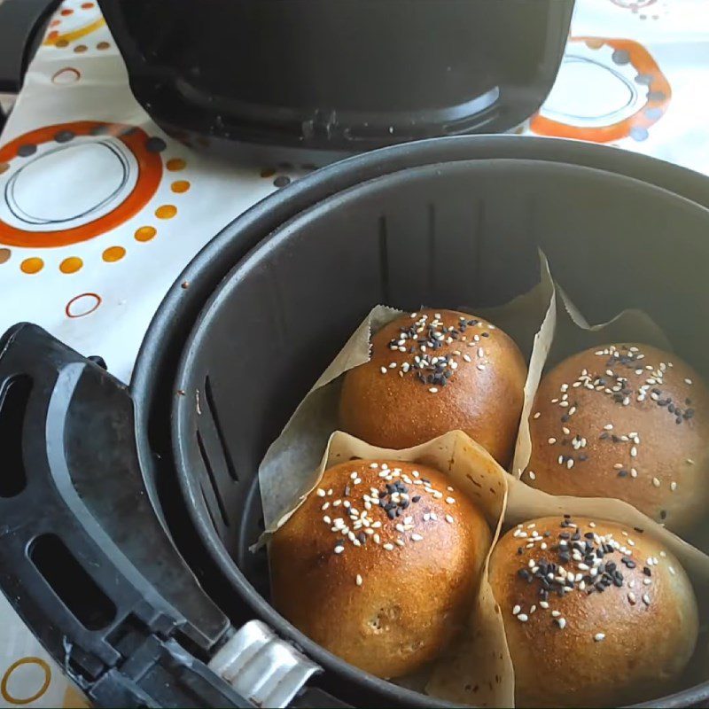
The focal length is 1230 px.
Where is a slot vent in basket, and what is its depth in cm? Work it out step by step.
Pixel: (219, 430)
Endpoints: (205, 377), (234, 481)
Size in the image = √((234 − 205)² + (481 − 377)²) = 108 px
Actual size ≈ 3.8 cm
Depth = focal length × actual size / size in the image = 1230 × 3.8 / 108 = 43.3 cm
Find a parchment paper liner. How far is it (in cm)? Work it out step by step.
Pixel: (325, 393)
Endpoints: (259, 467), (551, 294)
Size in the image = √((551 − 259)² + (467 − 294)²) = 339 px
Actual size ≈ 12.9 cm
Depth = focal length × actual size / size in the image = 1230 × 12.9 / 339 = 46.8 cm
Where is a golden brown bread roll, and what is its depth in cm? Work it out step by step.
Pixel: (380, 564)
Endpoints: (302, 630), (462, 494)
Size in the image = √((462 − 302)² + (630 − 494)²) = 210 px
Actual size ≈ 6.8 cm
Depth = focal length × actual size / size in the image = 1230 × 6.8 / 210 = 39.8 cm
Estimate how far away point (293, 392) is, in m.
0.473
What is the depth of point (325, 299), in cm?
46.3
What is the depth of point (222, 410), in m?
0.432
